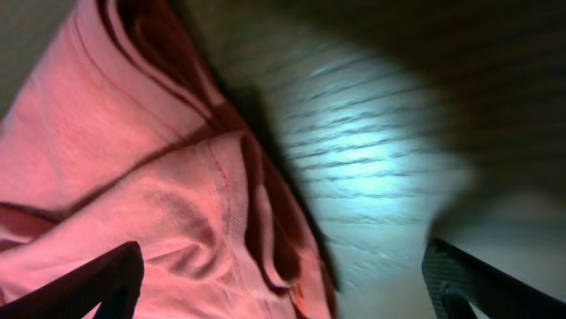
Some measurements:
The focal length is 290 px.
the red fabric at column 136, row 164 ahead of fingertips along the tool axis: 3.7 cm
the red fabric at column 136, row 164 lateral side vs the fingertips: left
tool-frame up/down offset to the red fabric at column 136, row 164: 1.9 cm up
